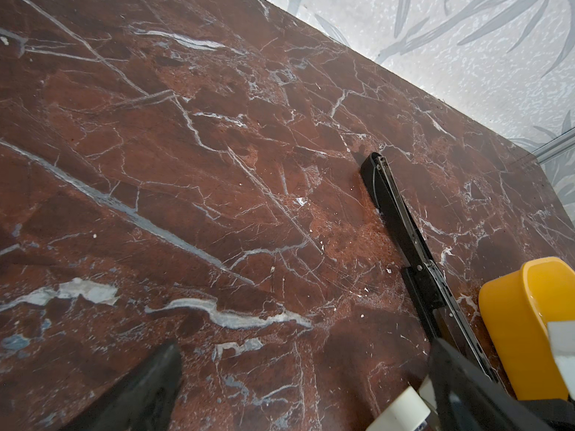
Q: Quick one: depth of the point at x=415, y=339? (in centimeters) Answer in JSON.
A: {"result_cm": 25.1}
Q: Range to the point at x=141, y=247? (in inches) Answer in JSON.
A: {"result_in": 7.6}
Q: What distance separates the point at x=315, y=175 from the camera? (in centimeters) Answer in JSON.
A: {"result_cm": 29.4}
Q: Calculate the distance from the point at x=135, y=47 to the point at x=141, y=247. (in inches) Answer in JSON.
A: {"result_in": 8.2}
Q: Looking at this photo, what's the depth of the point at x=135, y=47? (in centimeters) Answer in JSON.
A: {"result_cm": 27.1}
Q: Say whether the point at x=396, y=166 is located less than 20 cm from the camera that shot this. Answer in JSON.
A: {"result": false}
